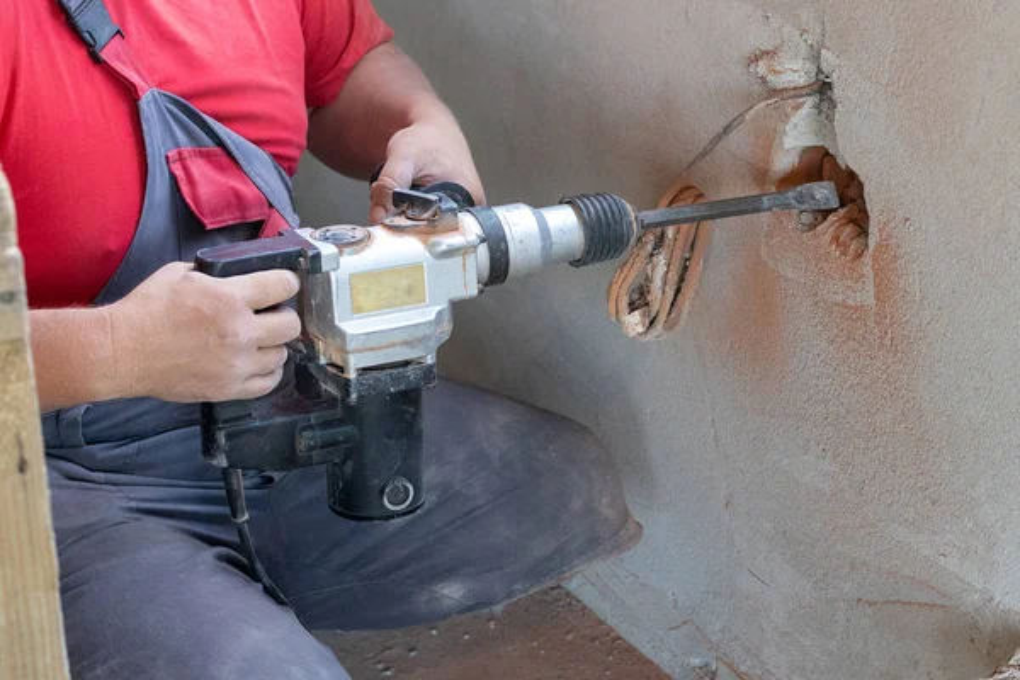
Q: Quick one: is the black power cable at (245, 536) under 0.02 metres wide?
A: yes
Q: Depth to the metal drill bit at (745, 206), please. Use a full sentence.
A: The camera sees the metal drill bit at (745, 206) at a depth of 1.59 metres.
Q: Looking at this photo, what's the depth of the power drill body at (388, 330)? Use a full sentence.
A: The camera depth at the power drill body at (388, 330) is 1.47 metres.
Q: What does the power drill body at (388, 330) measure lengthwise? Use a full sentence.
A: A ruler laid along the power drill body at (388, 330) would read about 0.39 metres.
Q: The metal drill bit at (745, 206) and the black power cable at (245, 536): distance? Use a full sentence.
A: The black power cable at (245, 536) lies at a distance from the metal drill bit at (745, 206) of about 0.52 metres.
